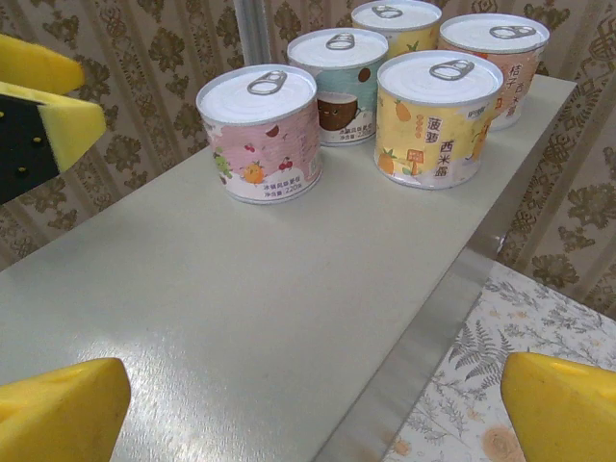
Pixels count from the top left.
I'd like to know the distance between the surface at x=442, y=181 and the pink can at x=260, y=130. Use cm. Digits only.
12.2
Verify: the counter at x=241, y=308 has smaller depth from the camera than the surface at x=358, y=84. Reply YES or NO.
YES
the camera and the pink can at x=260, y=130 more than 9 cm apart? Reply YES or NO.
YES
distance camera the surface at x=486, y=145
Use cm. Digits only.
28.2
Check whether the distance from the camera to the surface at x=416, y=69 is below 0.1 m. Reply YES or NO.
NO
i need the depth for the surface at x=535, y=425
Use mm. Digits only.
82
